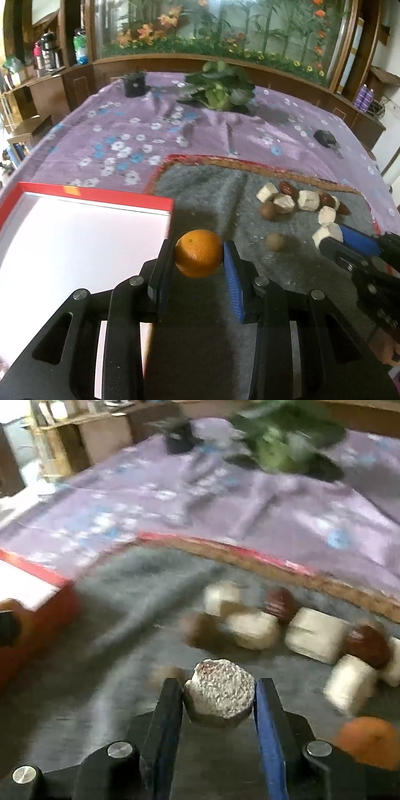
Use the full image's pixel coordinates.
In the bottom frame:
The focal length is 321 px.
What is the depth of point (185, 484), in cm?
41.4
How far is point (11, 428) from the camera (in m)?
3.106
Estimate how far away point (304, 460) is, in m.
0.327
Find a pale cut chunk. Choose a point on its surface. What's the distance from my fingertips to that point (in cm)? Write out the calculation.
Where the fingertips would meet: pixel (215, 696), depth: about 12.9 cm
Pale cut chunk: pixel (220, 696), depth: about 12.1 cm
Forward = object depth - fingertip depth = 12.1 - 12.9 = -0.8 cm
Right of the fingertips: about 0.2 cm
Down from the fingertips: about -0.2 cm
Straight-line distance = sqrt(forward^2 + right^2 + down^2) = sqrt((-0.8)^2 + 0.2^2 + (-0.2)^2) = 0.8 cm
